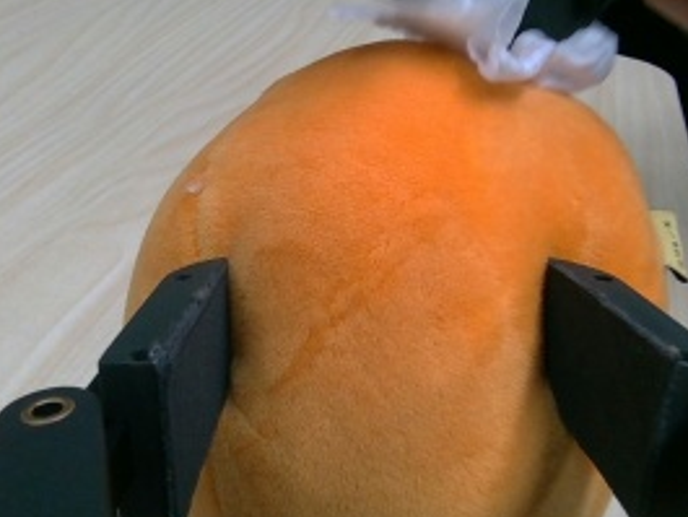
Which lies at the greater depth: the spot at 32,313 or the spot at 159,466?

The spot at 32,313

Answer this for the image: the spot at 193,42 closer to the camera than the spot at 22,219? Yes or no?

No

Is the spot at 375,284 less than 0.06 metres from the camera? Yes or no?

No

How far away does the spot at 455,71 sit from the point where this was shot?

0.100 metres

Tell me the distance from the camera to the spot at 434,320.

0.085 metres

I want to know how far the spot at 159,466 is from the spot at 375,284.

0.039 metres

